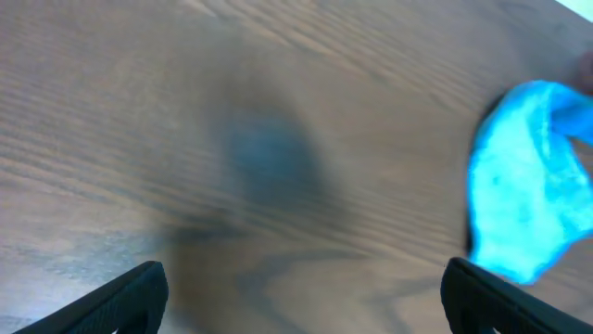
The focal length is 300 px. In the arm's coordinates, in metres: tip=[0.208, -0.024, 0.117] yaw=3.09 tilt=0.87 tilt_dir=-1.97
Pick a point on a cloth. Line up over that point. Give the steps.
Cloth: pixel (530, 190)
Where the gripper would land: (225, 274)
Error right in the image ≈ 0.326 m
Error up in the image ≈ 0.092 m
Image right, in the arm's axes = (cos(yaw), sin(yaw)) = (cos(3.09), sin(3.09)) = (-0.999, 0.052)
Image up, in the arm's axes = (-sin(yaw), cos(yaw)) = (-0.052, -0.999)
Move = error right × image right + error up × image up = 0.326 × (-0.999, 0.052) + 0.092 × (-0.052, -0.999) = (-0.330, -0.075) m
New position = tip + move = (0.208, -0.024) + (-0.330, -0.075) = (-0.122, -0.099) m
Length of the move = √((-0.330)² + (-0.075)²) = 0.338 m
Lined up already (within 0.02 m)? 0.338 ≥ 0.02, so no
